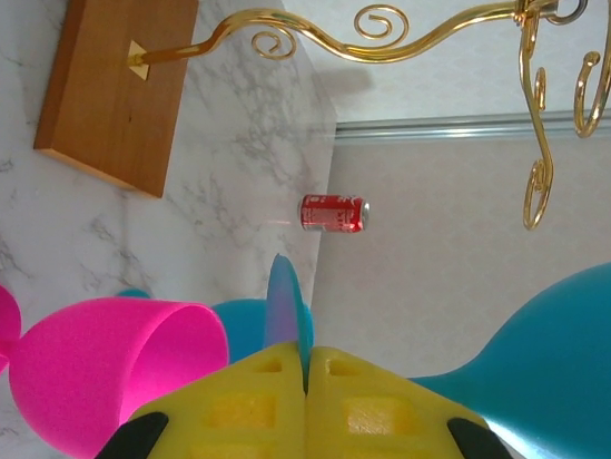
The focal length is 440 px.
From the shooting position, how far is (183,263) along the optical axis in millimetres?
471

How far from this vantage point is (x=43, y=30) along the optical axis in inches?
12.18

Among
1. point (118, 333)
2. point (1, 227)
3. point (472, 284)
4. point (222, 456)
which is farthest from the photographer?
point (472, 284)

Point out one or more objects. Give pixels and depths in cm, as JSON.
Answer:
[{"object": "bowl", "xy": [573, 382], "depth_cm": 11.4}]

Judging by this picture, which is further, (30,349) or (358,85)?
(358,85)

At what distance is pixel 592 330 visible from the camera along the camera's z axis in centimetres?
11.6

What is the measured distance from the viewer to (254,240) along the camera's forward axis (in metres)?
0.627

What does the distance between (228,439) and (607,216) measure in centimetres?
92.0

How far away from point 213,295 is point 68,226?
0.225 m

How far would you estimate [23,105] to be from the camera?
0.298 metres

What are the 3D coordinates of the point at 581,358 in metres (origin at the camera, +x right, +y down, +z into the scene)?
(0.073, 0.034, 0.114)

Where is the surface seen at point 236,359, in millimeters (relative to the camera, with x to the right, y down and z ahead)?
(-50, 94, 315)

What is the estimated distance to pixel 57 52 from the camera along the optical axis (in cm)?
31.6

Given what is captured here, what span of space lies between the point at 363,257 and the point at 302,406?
854 mm

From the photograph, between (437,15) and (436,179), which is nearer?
(437,15)

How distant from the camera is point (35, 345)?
0.203 meters

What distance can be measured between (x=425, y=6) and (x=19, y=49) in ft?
1.801

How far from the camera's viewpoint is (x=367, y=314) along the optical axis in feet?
2.858
